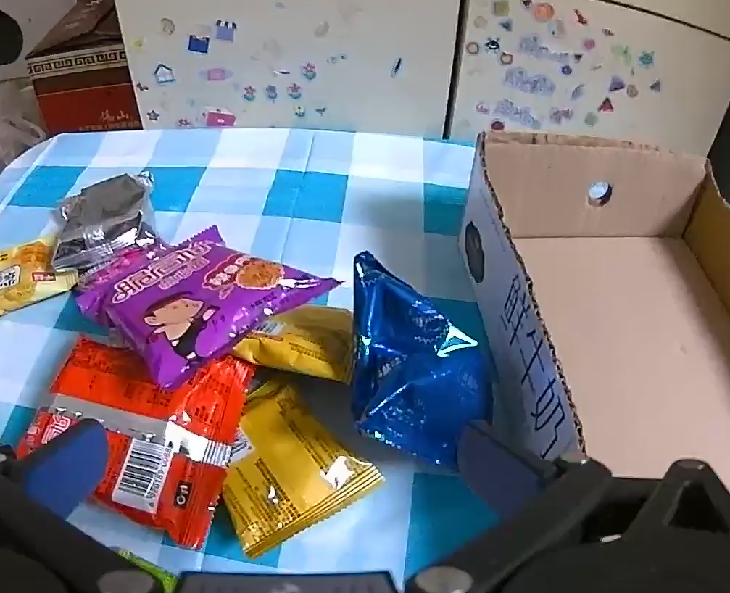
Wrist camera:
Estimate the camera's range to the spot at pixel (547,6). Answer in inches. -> Roughly 14 inches.
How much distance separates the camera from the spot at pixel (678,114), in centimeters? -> 41 centimeters or so.
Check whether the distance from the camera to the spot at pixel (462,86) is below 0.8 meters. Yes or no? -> yes
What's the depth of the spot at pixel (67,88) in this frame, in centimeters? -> Roughly 57 centimeters.
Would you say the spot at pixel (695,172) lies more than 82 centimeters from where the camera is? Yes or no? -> no
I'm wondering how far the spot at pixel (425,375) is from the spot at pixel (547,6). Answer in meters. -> Roughly 0.30 meters.
